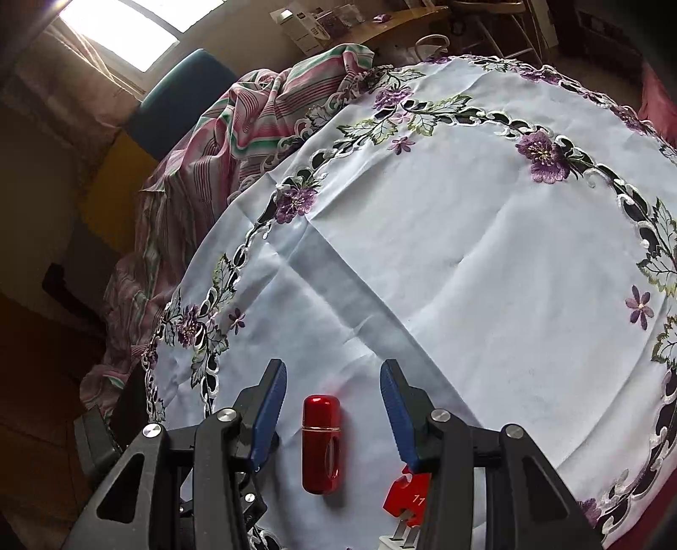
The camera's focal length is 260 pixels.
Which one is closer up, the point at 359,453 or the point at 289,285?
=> the point at 359,453
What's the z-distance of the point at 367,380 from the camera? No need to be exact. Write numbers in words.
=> seventeen centimetres
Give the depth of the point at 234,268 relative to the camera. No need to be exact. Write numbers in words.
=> thirty-two centimetres
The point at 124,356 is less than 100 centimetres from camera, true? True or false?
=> true
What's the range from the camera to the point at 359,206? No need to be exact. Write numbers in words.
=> twenty-four centimetres
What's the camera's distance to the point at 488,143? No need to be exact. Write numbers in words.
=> eighteen centimetres
